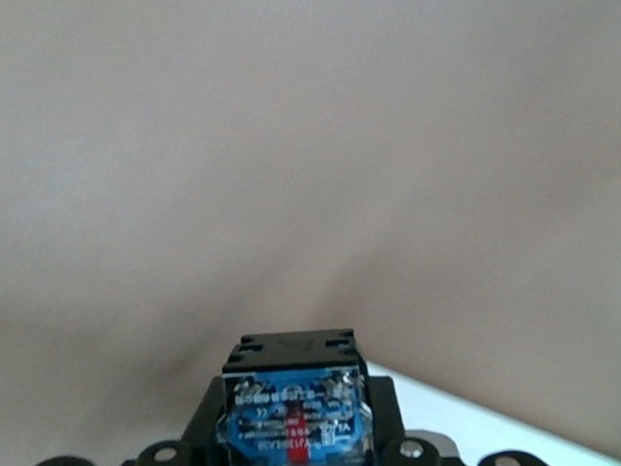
(1) I need to know which is nearer the camera, the spot at pixel (280, 383) or the spot at pixel (66, 351). Reply in plain English.
Solution: Depth-wise, of the spot at pixel (280, 383) and the spot at pixel (66, 351), the nearer is the spot at pixel (280, 383).
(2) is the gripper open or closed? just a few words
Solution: can't tell, no jaws clearly visible
(3) How far is the spot at (295, 430) from where the picture was taken? Reply in plain English.
Solution: Measured from the camera, the spot at (295, 430) is 13.5 cm away.
(4) Between the spot at pixel (66, 351) and the spot at (295, 430), what's the distance? Reply in plain English.
Solution: The spot at pixel (66, 351) and the spot at (295, 430) are 42.4 cm apart.
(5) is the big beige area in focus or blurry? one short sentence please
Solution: it's blurry, with only soft shading showing.
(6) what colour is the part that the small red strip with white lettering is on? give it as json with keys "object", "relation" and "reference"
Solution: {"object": "red strip", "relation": "on", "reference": "blue part"}
